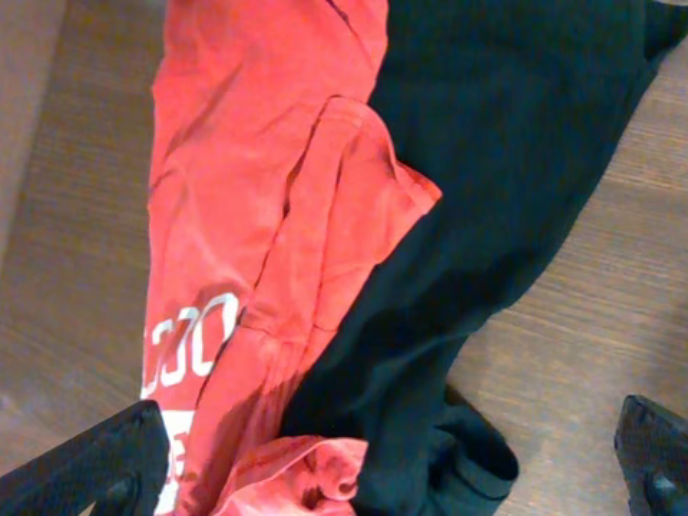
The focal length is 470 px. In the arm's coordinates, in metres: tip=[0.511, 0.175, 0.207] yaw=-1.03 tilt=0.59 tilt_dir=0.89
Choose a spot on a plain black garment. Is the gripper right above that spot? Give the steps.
Plain black garment: at (516, 78)
Where the gripper would land: (461, 344)
Gap right in the picture ≈ 0.035 m
Gap up in the picture ≈ 0.162 m
Picture right, in the arm's axes = (cos(yaw), sin(yaw)) = (cos(-1.03), sin(-1.03)) = (0.515, -0.857)
Picture up, in the arm's axes = (-sin(yaw), cos(yaw)) = (0.857, 0.515)
Move = gap right * picture right + gap up * picture up = 0.035 * (0.515, -0.857) + 0.162 * (0.857, 0.515) = (0.157, 0.053) m
Goal = tip + move = (0.511, 0.175) + (0.157, 0.053) = (0.668, 0.228) m
Distance to move = sqrt(0.157^2 + 0.053^2) = 0.166 m
Lined up (within 0.02 m)? 0.166 >= 0.02, so no
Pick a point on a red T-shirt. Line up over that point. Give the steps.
Red T-shirt: at (287, 201)
Where the gripper would land: (461, 344)
Gap right in the picture ≈ -0.109 m
Gap up in the picture ≈ 0.087 m
Picture right, in the arm's axes = (cos(yaw), sin(yaw)) = (cos(-1.03), sin(-1.03)) = (0.515, -0.857)
Picture up, in the arm's axes = (-sin(yaw), cos(yaw)) = (0.857, 0.515)
Move = gap right * picture right + gap up * picture up = -0.109 * (0.515, -0.857) + 0.087 * (0.857, 0.515) = (0.018, 0.138) m
Goal = tip + move = (0.511, 0.175) + (0.018, 0.138) = (0.529, 0.313) m
Distance to move = sqrt(0.018^2 + 0.138^2) = 0.139 m
Lined up to begin with (within 0.02 m)? 0.139 >= 0.02, so no
